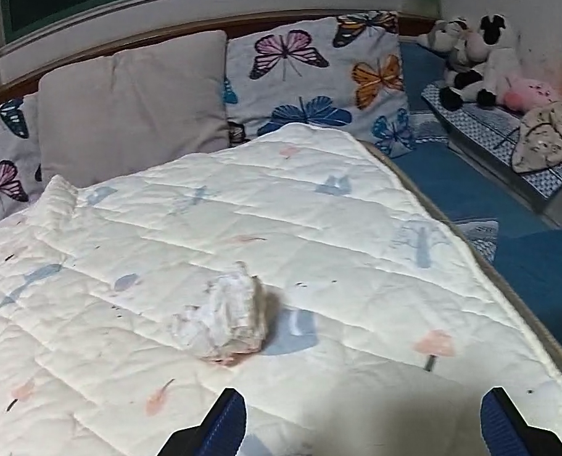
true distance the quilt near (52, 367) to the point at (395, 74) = 1178 millimetres.
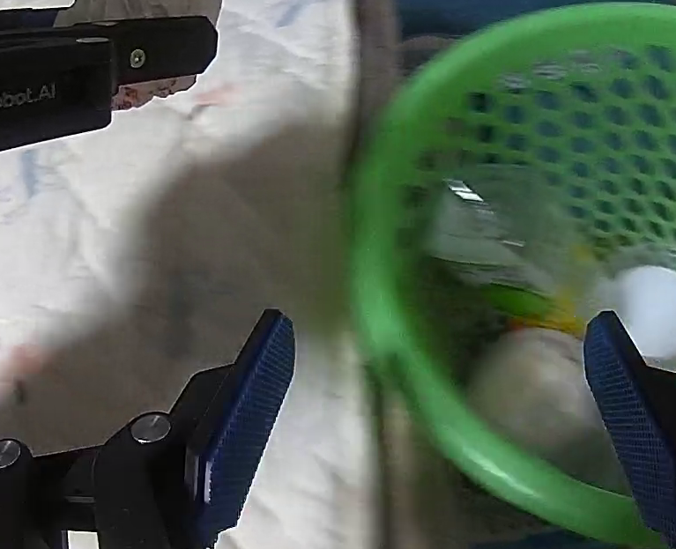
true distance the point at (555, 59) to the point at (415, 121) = 99 millimetres.
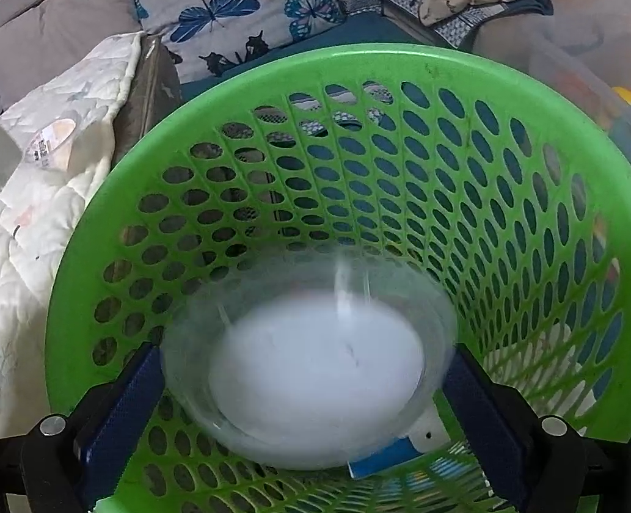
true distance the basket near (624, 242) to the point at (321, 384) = 127 millimetres.
